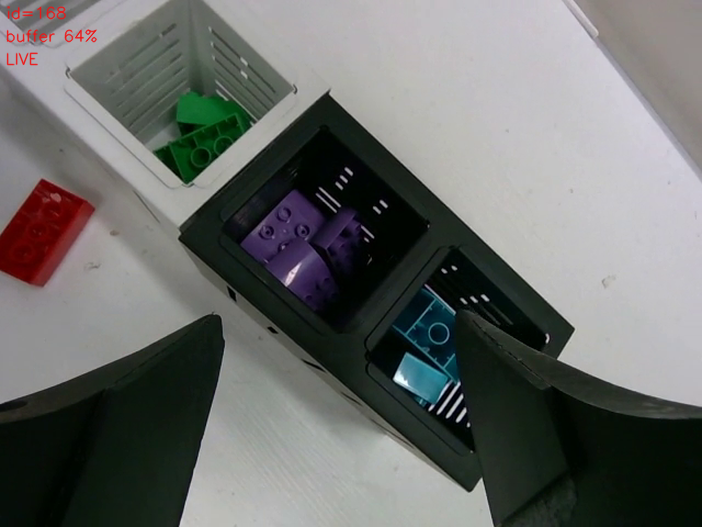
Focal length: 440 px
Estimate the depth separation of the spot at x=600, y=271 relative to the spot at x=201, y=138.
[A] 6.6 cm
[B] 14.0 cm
[B] 14.0 cm

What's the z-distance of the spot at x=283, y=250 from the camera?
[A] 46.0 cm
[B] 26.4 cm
[B] 26.4 cm

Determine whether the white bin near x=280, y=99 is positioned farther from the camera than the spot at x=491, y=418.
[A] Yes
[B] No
[A] Yes

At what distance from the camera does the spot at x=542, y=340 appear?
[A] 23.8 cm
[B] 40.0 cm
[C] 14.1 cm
[A] 23.8 cm

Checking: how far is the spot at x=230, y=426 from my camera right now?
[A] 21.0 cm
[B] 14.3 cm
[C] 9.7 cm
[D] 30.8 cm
[D] 30.8 cm

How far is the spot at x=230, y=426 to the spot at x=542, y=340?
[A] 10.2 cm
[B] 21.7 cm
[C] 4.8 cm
[B] 21.7 cm

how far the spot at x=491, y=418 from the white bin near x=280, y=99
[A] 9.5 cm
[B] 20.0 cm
[B] 20.0 cm

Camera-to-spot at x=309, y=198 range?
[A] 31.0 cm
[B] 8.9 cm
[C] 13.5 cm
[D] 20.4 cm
[A] 31.0 cm

